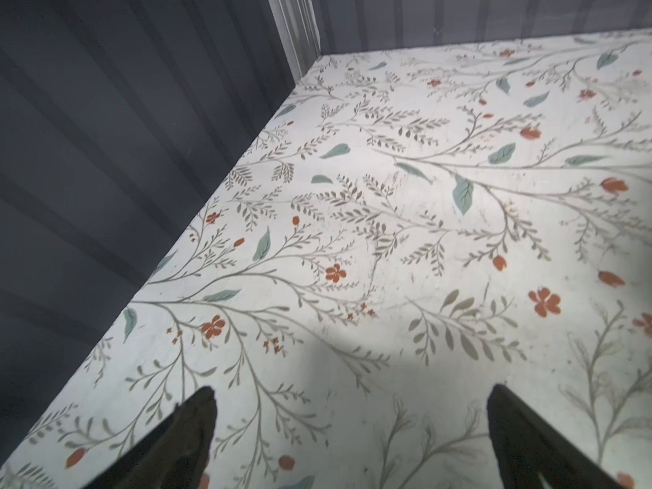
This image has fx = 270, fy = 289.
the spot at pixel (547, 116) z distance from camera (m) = 0.227
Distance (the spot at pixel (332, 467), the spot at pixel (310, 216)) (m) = 0.160
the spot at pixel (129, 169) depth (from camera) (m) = 0.272
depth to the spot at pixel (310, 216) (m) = 0.234
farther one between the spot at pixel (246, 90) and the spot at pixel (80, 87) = spot at pixel (246, 90)
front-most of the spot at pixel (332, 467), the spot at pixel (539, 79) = spot at pixel (332, 467)
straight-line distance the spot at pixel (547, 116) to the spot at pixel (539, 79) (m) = 0.061
